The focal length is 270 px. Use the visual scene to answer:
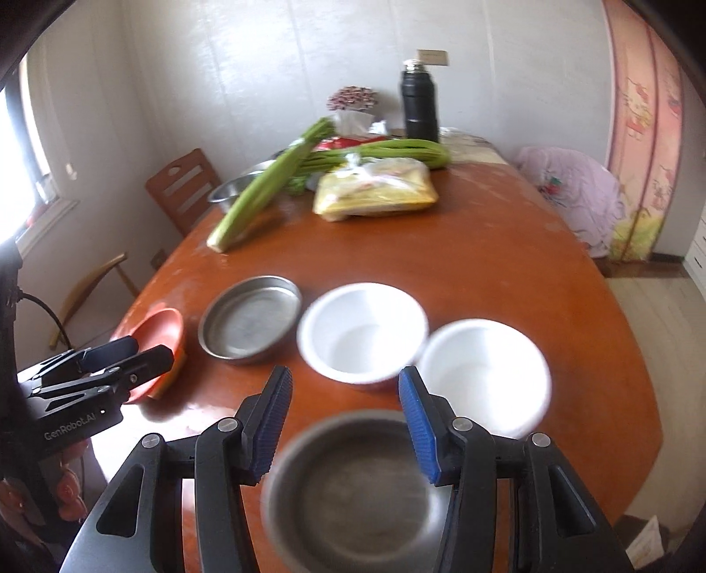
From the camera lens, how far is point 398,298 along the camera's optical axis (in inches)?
9.97

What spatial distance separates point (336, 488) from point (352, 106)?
1.08 meters

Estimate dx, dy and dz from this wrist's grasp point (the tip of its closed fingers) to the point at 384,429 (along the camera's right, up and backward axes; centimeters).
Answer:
(2.6, -5.9, -5.7)

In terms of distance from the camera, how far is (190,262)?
49.0 cm

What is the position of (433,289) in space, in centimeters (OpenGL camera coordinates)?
(10.5, 1.5, -32.5)

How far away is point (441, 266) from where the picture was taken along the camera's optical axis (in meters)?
0.35

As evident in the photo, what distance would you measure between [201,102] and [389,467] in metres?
1.50

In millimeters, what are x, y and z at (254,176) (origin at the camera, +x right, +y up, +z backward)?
(-237, 317, -613)

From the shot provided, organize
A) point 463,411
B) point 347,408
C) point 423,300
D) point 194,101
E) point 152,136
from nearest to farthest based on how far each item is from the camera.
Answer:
point 463,411 → point 347,408 → point 423,300 → point 194,101 → point 152,136

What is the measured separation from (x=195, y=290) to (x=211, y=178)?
107.0cm

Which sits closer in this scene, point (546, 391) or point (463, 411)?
point (546, 391)

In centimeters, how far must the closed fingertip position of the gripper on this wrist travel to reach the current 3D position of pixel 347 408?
12.5

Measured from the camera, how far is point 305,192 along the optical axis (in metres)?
0.61

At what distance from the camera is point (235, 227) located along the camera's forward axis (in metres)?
0.47

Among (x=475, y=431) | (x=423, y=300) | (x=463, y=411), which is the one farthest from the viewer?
(x=423, y=300)

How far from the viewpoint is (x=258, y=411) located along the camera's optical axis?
0.08m

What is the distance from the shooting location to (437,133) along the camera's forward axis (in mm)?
635

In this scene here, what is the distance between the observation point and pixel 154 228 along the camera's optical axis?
1.11m

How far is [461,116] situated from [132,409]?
4.518ft

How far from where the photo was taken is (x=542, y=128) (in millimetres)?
826

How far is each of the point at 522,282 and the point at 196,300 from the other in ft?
1.59

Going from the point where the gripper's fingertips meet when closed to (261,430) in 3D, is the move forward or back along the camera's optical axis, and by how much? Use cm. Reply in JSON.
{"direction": "back", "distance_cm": 5.3}

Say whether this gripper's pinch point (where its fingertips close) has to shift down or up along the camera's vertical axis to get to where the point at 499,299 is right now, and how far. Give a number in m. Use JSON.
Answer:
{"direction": "up", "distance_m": 0.039}

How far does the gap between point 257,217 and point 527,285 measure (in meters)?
0.53

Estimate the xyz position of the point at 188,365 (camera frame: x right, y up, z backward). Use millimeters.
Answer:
(-206, -83, -302)

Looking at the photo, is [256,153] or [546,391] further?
[256,153]
